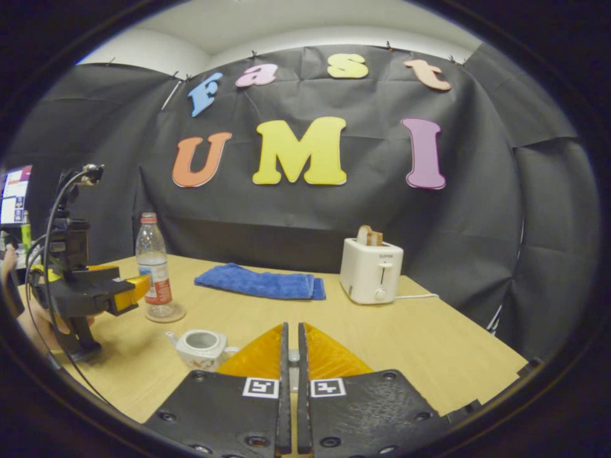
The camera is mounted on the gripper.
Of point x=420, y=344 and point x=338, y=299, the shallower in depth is point x=420, y=344.
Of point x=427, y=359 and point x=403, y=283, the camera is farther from point x=403, y=283.
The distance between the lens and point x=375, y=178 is 65.5 centimetres.
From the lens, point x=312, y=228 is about 70.4 centimetres away.
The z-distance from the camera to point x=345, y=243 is 63.3 centimetres.
